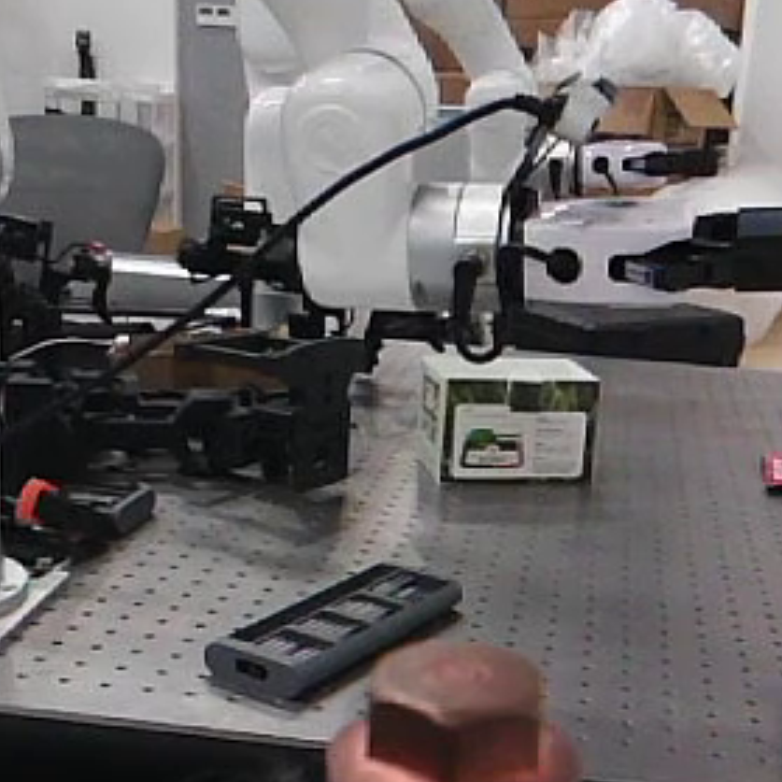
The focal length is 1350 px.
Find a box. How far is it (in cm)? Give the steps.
Location: (511, 419)
Endpoints: (421, 419), (595, 419)
Size in the image = 595 - 421 = 174 px
True size: about 15.7 cm
Distance = focal length * true size / size in the image = 1350 * 15.7 / 174 = 121.8 cm
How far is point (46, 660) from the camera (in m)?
0.810
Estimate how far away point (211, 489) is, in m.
1.147
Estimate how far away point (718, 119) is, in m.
2.880
